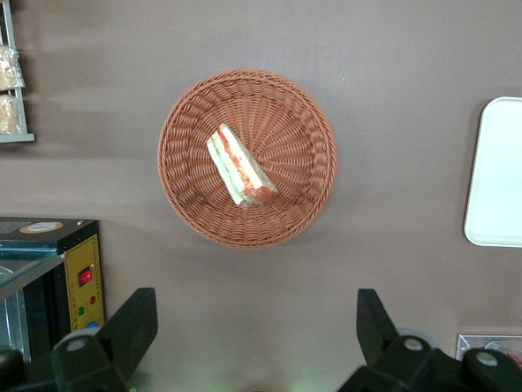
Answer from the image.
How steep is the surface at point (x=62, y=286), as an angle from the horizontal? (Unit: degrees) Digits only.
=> 76
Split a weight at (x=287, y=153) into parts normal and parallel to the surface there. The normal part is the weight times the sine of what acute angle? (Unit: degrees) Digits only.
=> 88
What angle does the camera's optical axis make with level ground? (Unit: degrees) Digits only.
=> 76
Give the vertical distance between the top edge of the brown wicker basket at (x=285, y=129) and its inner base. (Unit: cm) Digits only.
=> 4.1
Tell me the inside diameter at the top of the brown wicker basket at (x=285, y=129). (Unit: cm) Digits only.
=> 27.4
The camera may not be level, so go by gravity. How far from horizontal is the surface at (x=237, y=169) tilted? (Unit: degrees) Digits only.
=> 41
